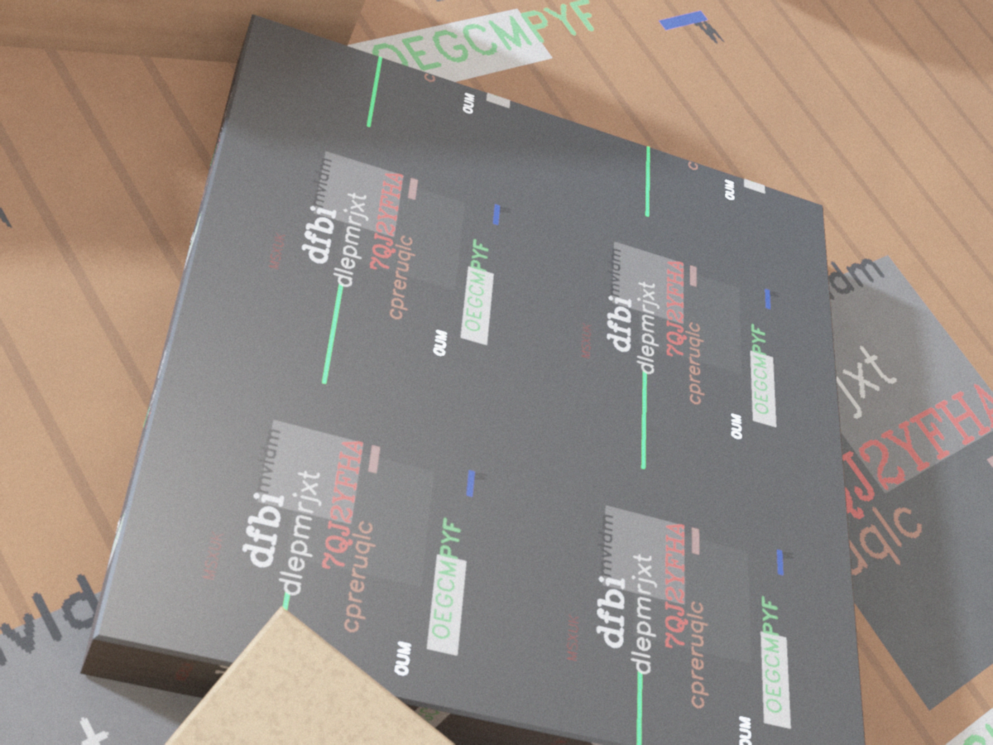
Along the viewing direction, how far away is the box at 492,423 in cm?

about 31.9cm

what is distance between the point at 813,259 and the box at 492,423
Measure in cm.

about 12.2cm

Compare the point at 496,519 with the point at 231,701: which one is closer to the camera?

the point at 231,701

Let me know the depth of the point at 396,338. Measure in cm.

about 32.1cm

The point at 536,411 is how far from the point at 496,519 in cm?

about 3.2cm

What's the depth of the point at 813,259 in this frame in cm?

about 38.8cm

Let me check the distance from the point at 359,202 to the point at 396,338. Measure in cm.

about 3.9cm

